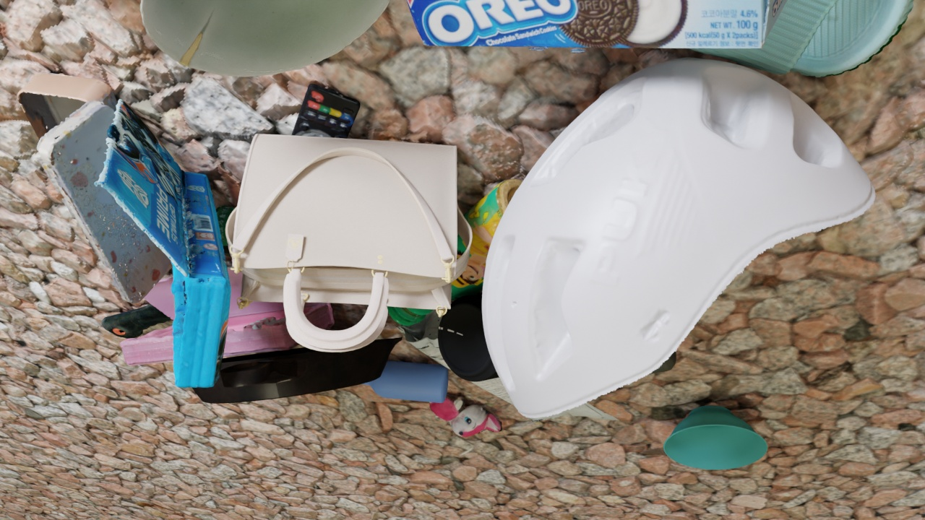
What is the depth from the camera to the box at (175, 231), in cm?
54.4
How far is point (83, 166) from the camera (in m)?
0.59
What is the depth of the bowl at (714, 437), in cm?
84.2
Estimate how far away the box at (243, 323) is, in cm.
72.8
